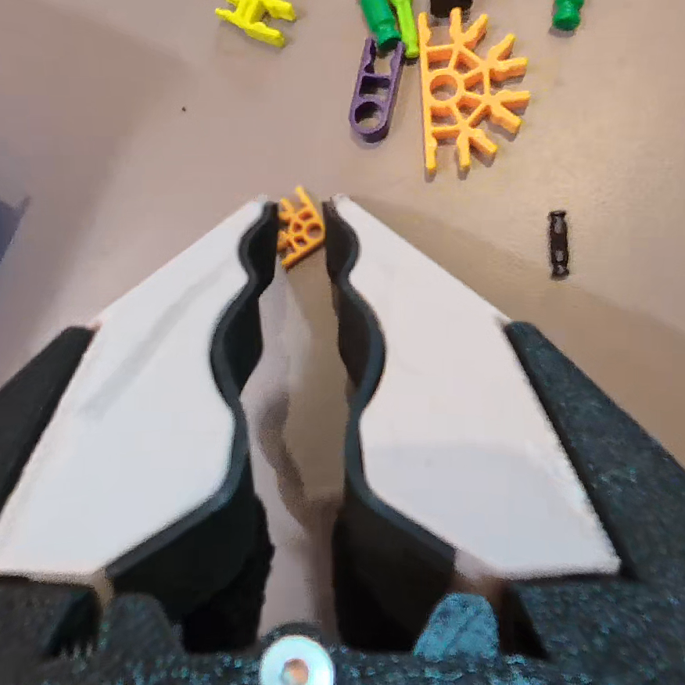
### what depth is pixel 21,512 at
A. 0.069 metres B. 0.104 metres
A.

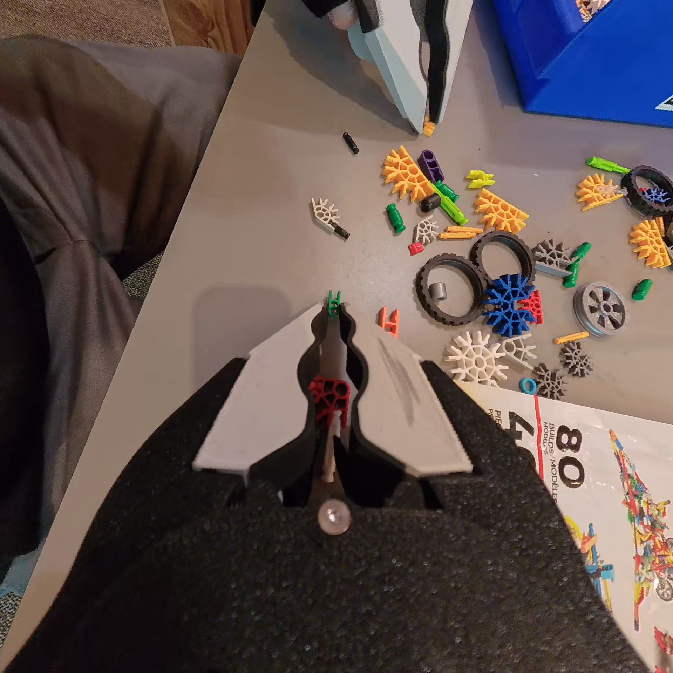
### what depth is pixel 244,94 at
A. 0.176 metres B. 0.088 metres
A.

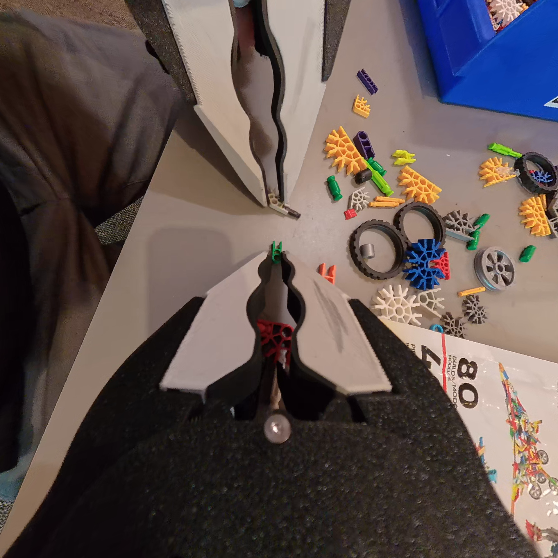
### what depth is pixel 540,272 at
A. 0.214 metres B. 0.440 metres
A.

